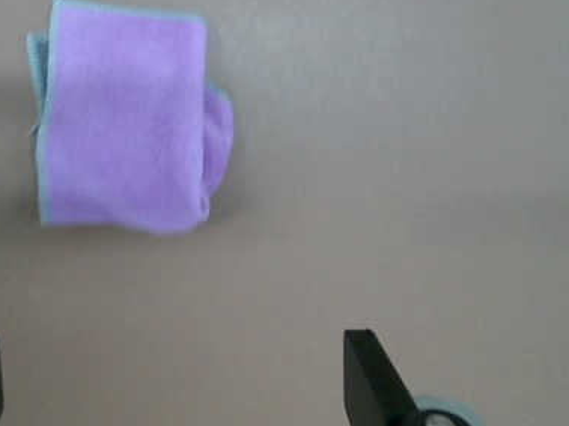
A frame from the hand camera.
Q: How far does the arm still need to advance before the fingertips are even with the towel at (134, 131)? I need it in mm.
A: 244 millimeters.
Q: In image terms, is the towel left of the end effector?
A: Yep.
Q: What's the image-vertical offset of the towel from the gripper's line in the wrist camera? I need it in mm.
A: Up by 29 millimeters.
